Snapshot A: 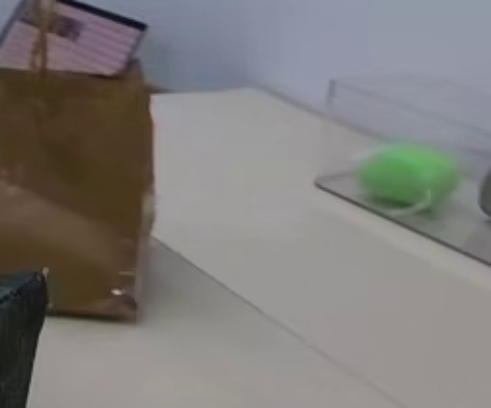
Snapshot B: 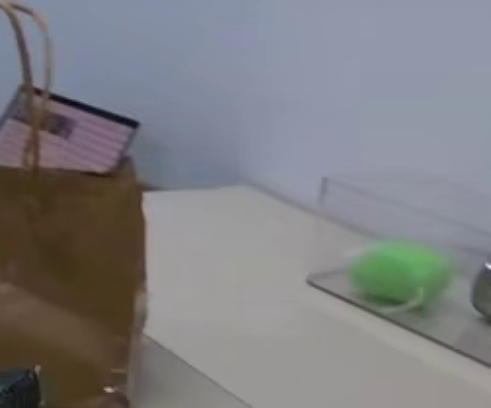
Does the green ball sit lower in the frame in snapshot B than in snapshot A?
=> Yes
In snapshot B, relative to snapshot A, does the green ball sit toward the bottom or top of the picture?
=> Bottom
